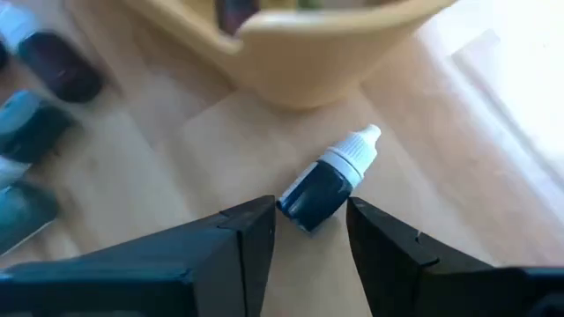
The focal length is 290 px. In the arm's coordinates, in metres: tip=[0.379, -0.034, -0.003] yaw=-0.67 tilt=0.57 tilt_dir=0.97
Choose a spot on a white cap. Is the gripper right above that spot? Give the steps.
White cap: at (353, 152)
Spot straight below the gripper: (314, 207)
Offset right in the image ≈ 0.014 m
Offset up in the image ≈ 0.019 m
Image right, in the arm's axes = (cos(yaw), sin(yaw)) = (cos(-0.67), sin(-0.67)) = (0.784, -0.621)
Image up, in the arm's axes = (-sin(yaw), cos(yaw)) = (0.621, 0.784)
Move = offset right × image right + offset up × image up = 0.014 × (0.784, -0.621) + 0.019 × (0.621, 0.784) = (0.023, 0.006) m
Target = tip + move = (0.379, -0.034) + (0.023, 0.006) = (0.402, -0.028) m
Distance to move = √(0.023² + 0.006²) = 0.024 m
Lined up (within 0.02 m)? 0.024 ≥ 0.02, so no
